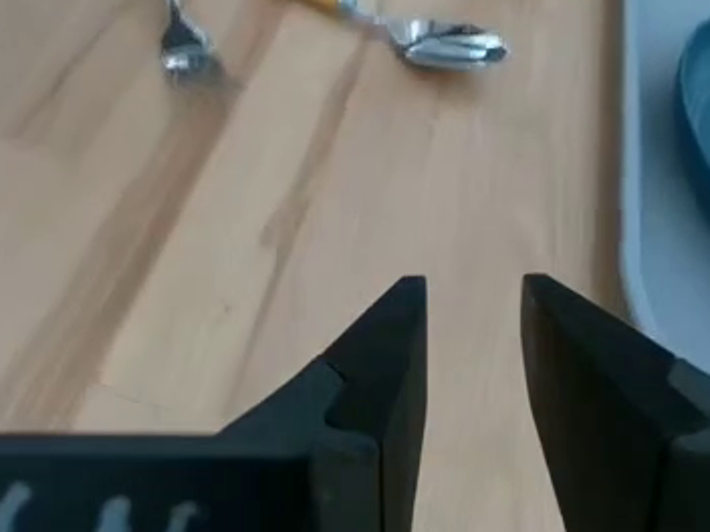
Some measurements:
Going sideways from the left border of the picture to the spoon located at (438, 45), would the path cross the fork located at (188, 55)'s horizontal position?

Yes.

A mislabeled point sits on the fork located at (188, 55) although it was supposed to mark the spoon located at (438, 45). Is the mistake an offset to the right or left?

Left.

